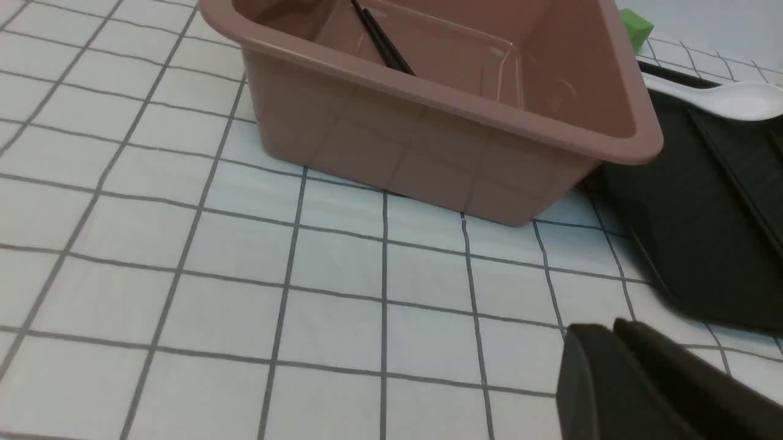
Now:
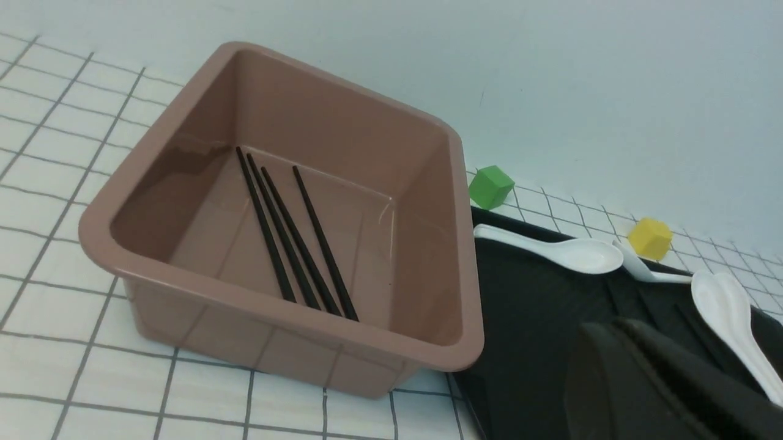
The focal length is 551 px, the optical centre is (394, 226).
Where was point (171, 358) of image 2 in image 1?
[301, 176]
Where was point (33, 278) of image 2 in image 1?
[153, 100]
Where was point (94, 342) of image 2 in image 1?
[220, 157]
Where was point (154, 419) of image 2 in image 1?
[290, 229]
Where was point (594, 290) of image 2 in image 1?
[753, 141]
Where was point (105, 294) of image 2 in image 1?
[227, 117]
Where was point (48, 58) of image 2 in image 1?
out of view
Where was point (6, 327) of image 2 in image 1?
[131, 140]
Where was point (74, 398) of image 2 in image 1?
[207, 205]
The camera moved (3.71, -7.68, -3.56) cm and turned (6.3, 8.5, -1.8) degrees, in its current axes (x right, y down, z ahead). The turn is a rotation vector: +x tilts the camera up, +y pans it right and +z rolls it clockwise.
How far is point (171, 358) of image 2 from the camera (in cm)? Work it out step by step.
In image 1: (301, 176)
Lens distortion: small
With the camera's turn undone = (301, 176) rotated by (-6.3, -8.5, 1.8) degrees = (215, 232)
Shift in y = 232 - 358 = -126 px
Pixels from centre = 232 - 226 = 6 px
Depth = (focal length * move down - pixels from centre * move ahead) / shift = (551 * (-7.68) - 6 * (-3.56)) / (-126) = (-4231.68 - (-21.36)) / (-126) = -4210.32 / (-126) = 33.4 cm
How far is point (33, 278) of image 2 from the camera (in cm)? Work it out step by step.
In image 1: (153, 100)
Lens distortion: small
With the camera's turn undone = (153, 100) rotated by (-6.3, -8.5, 1.8) degrees = (58, 146)
Shift in y = 146 - 278 = -132 px
Pixels from centre = 146 - 226 = -80 px
Depth = (focal length * move down - pixels from centre * move ahead) / shift = (551 * (-7.68) - (-80) * (-3.56)) / (-132) = (-4231.68 - 284.8) / (-132) = -4516.48 / (-132) = 34.2 cm
